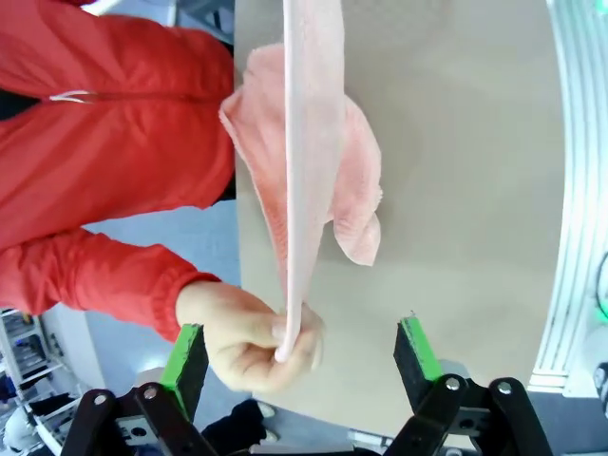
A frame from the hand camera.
Input: Is the spot at (121, 379) nearer to the point the photo was taken from than the spot at (378, 27)?
Output: no
Input: Is the spot at (536, 68) nearer to the point the photo was taken from than the spot at (343, 303)?
Output: yes
Input: Along the viewing direction, how far away is the spot at (346, 184)?
Output: approx. 533 mm
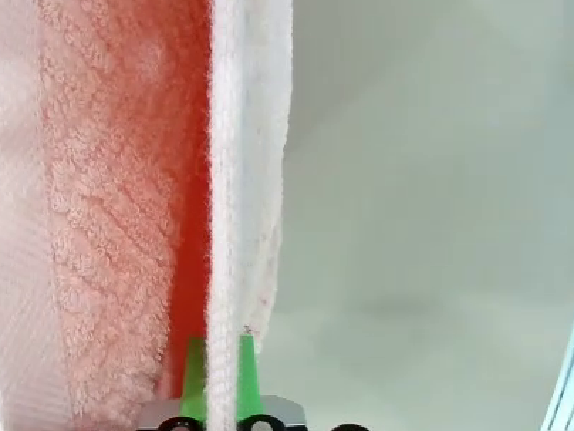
Input: Along the viewing direction, how far away is the spot at (365, 356)?
Output: approx. 504 mm
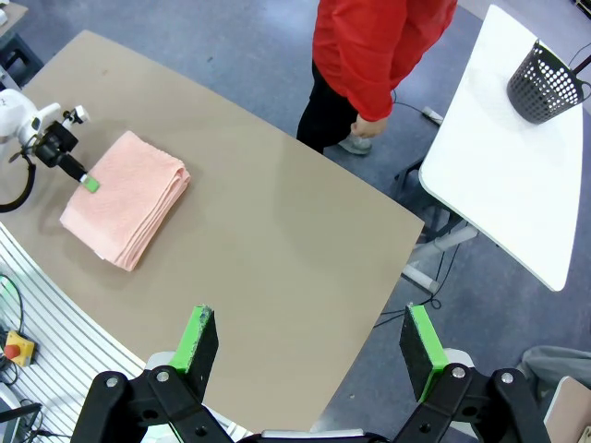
Input: Along the viewing direction, how far away is the spot at (548, 298)?
Output: approx. 1732 mm
